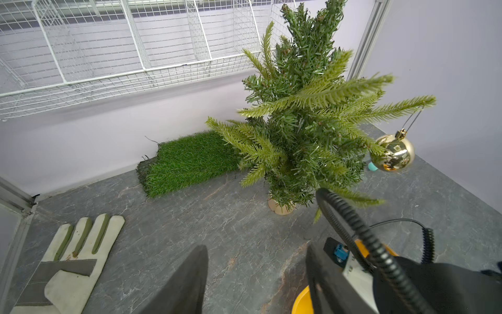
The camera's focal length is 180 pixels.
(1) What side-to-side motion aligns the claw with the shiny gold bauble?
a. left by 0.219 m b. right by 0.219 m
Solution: b. right by 0.219 m
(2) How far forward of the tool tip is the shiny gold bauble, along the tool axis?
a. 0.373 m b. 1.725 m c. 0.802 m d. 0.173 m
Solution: d. 0.173 m
